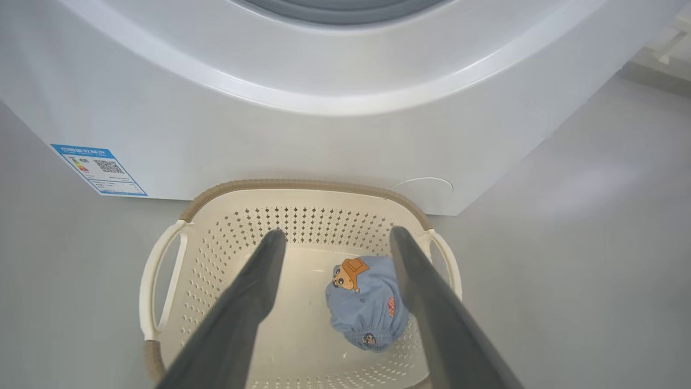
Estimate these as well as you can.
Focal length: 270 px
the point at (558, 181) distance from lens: 64.5cm
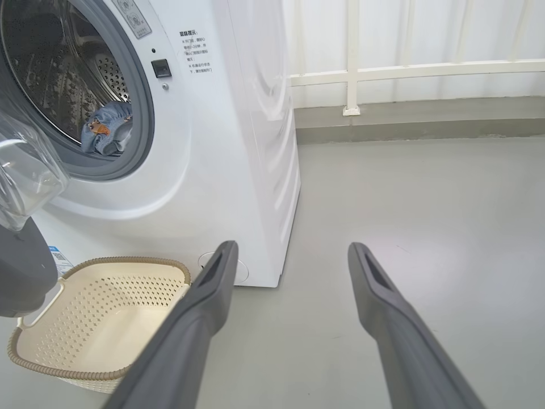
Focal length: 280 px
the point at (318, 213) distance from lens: 78.4cm
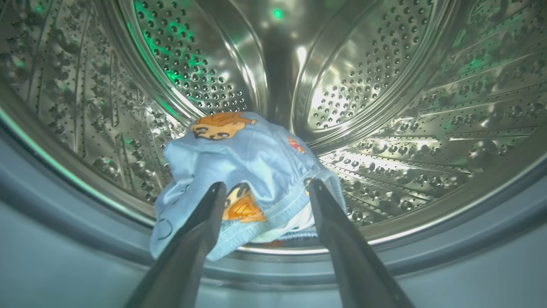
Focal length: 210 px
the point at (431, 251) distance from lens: 13.9cm
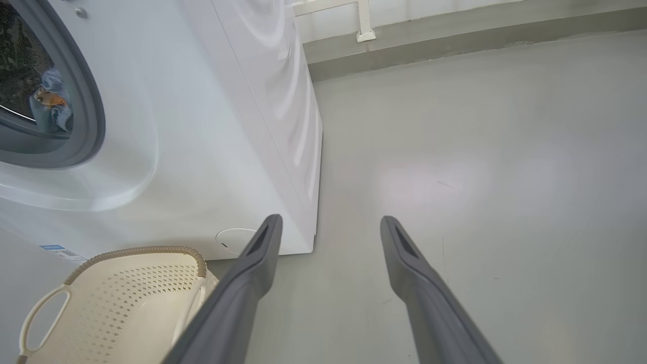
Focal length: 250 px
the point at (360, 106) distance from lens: 78.1cm
